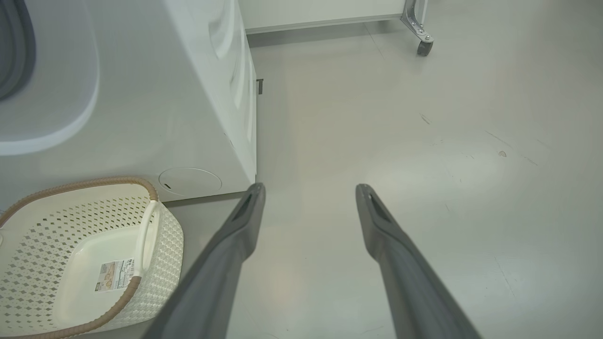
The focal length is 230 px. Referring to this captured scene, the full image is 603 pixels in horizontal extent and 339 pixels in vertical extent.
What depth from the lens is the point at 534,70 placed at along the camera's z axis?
70.6 cm

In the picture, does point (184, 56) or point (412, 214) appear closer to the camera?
point (184, 56)

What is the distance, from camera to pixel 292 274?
41.4 centimetres

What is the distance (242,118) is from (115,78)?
217 millimetres

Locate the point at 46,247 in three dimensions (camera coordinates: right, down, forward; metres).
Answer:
(-0.469, 0.146, 0.407)

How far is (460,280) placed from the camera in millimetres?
393

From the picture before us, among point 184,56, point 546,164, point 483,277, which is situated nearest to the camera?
point 184,56

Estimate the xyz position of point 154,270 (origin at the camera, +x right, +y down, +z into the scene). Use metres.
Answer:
(-0.207, 0.146, 0.327)

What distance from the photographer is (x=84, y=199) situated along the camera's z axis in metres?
0.397

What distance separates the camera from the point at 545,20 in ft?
2.924

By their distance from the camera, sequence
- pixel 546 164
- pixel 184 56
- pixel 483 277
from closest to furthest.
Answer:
pixel 184 56, pixel 483 277, pixel 546 164

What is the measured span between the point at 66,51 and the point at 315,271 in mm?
451

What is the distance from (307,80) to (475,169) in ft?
1.688

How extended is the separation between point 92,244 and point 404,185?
665 millimetres

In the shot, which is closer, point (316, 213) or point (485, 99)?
point (316, 213)

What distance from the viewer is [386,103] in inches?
25.79

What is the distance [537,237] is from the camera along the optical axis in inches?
16.67

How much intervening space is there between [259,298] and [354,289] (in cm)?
16.1

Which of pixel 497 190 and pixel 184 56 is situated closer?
pixel 184 56

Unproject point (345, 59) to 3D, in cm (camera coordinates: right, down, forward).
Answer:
(15.5, -37.5, 79.3)

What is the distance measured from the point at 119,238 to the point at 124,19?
435 mm

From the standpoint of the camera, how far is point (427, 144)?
0.565m

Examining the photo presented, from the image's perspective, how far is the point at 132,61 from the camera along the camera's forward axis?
0.772 ft
